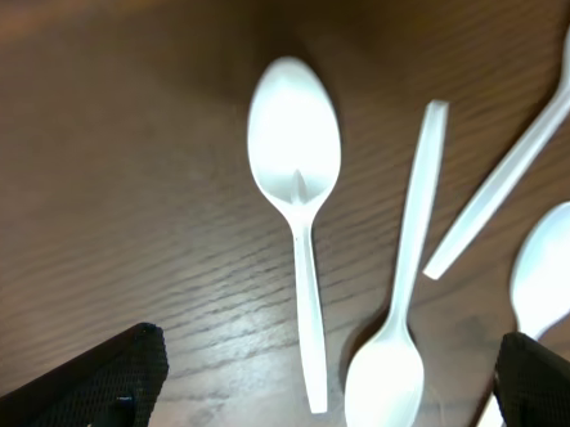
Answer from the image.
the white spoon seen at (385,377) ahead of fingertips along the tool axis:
3.0 inches
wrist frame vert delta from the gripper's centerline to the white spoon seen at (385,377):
Down: 3.3 inches
